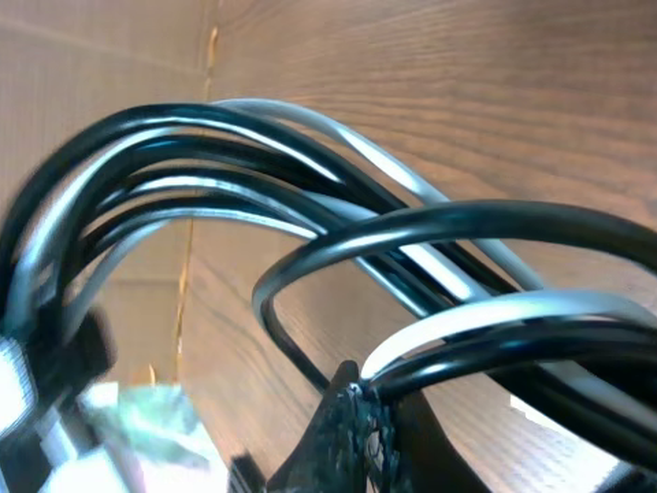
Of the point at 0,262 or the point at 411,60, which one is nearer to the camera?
the point at 0,262

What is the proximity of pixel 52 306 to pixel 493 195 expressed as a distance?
25.6 centimetres

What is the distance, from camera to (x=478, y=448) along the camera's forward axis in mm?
286

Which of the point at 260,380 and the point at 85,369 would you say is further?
the point at 260,380

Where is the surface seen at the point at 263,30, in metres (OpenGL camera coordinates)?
(-0.089, 0.300, -0.623)

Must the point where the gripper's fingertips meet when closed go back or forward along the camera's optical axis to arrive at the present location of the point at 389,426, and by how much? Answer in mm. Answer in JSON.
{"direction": "back", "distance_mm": 22}

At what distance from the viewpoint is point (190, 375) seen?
82.5 centimetres

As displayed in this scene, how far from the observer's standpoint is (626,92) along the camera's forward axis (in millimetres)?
217

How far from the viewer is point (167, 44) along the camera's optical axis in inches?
30.19

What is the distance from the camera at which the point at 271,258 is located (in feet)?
1.843

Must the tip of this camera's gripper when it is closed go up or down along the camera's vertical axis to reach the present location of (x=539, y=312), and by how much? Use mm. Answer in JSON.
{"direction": "up", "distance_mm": 22}

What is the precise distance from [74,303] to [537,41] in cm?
28.2

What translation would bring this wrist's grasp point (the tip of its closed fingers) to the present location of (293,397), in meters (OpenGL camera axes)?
(-0.045, -0.135, -0.408)

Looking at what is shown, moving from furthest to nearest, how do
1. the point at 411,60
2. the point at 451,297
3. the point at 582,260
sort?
the point at 411,60, the point at 582,260, the point at 451,297

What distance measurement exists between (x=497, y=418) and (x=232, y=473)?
453 mm

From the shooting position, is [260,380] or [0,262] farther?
[260,380]

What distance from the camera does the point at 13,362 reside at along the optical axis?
0.084m

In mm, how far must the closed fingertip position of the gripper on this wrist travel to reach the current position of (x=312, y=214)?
44

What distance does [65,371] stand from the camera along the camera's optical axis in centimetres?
9.4

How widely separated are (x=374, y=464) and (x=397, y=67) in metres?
0.367

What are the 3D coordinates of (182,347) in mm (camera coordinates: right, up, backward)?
(-277, -193, -876)

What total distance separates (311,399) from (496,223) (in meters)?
0.422

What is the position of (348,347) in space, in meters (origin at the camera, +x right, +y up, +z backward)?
(0.020, -0.094, -0.417)

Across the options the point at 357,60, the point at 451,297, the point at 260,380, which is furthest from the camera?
the point at 260,380

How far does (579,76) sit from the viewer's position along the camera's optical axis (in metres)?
0.239

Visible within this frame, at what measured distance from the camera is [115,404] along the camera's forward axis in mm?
865

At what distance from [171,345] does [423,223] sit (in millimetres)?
893
